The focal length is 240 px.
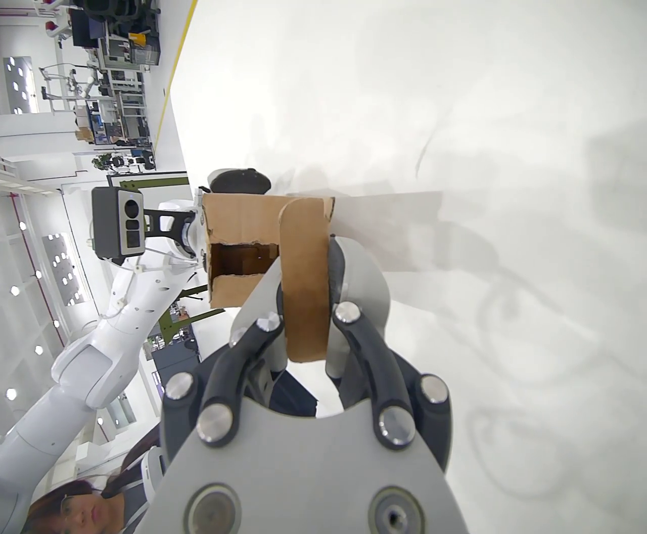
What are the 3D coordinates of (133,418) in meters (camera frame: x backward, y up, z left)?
(-4.478, -3.298, 3.641)

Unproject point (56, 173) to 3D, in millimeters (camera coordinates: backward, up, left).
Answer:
(-4410, 1587, 5153)

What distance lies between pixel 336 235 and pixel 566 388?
0.180 meters

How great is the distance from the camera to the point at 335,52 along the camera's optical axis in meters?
0.171

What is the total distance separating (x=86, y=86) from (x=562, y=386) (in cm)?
619.9

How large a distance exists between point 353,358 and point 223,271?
146mm

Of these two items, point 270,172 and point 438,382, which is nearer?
point 438,382

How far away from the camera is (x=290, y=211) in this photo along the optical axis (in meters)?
0.102

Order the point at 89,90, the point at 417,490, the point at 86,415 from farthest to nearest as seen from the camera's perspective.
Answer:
the point at 89,90 → the point at 86,415 → the point at 417,490

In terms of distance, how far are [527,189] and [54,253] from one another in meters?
7.321

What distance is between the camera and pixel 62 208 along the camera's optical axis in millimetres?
4700

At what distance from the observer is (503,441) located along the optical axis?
140 millimetres

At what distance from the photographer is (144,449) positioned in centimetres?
69.8

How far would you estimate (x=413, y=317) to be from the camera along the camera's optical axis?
0.578 feet

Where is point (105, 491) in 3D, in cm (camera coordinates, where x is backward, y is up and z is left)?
(-57.6, -66.6, 58.4)

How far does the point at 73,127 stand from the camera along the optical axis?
4.110 metres

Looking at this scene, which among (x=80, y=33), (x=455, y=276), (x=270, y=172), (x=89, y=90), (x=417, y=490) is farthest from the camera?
(x=89, y=90)

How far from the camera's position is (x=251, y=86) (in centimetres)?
27.6

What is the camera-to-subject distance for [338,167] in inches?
7.86

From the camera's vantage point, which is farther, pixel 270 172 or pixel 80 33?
pixel 80 33

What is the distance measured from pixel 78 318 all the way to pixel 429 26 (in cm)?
743.8

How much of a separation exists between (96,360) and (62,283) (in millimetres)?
6809
